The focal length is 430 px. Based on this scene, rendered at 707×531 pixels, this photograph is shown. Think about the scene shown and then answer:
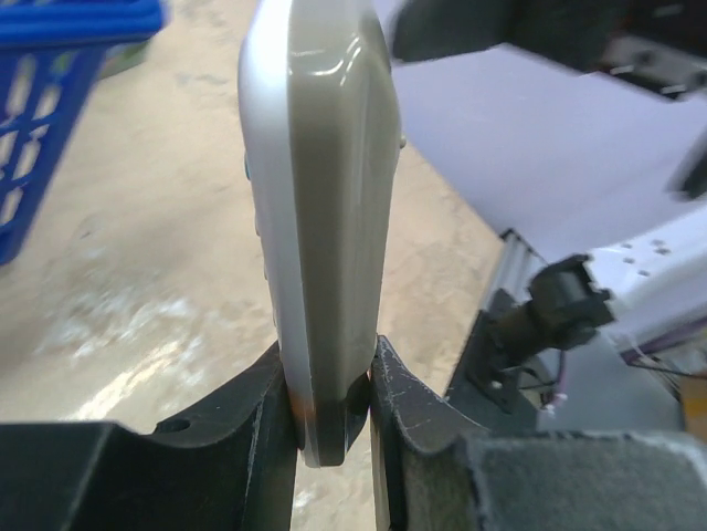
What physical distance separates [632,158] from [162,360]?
2.267 feet

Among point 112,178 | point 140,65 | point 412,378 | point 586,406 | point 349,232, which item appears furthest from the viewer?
point 586,406

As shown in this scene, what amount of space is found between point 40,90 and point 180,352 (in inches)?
7.71

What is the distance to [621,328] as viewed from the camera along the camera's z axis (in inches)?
30.55

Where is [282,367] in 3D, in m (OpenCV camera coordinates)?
(-0.019, 0.024, 0.105)

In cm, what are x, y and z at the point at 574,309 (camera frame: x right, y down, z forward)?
(22.6, 4.2, 45.2)

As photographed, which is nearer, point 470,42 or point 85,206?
point 470,42

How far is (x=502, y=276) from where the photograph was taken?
0.671 meters

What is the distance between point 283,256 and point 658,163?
2.445ft

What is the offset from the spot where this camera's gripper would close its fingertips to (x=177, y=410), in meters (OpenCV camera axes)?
(-0.117, 0.073, 0.144)

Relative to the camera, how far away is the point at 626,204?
68.3 cm

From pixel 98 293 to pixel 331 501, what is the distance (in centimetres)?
22.8

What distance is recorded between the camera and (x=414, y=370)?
0.451 metres

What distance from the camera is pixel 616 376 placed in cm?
70.9

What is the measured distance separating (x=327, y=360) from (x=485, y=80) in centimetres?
70.5

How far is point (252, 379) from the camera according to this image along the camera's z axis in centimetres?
9.6

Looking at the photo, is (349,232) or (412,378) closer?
(349,232)

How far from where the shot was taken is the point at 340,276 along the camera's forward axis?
0.070 metres

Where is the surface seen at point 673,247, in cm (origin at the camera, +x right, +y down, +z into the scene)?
(30.6, -2.1, 41.7)

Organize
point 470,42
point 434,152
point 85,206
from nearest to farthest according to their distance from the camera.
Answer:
point 470,42 → point 85,206 → point 434,152

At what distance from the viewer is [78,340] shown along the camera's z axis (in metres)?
0.280

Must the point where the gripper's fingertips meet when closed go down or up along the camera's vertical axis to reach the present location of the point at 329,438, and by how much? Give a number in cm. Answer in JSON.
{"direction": "down", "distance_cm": 1.9}

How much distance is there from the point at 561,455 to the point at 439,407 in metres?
0.052

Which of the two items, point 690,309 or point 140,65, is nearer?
point 140,65

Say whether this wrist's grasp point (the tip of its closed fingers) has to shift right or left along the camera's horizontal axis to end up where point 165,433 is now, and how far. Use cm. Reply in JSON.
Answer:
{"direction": "left", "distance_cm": 2.2}

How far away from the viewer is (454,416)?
0.255ft

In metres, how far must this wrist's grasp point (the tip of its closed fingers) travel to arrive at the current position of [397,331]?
0.327
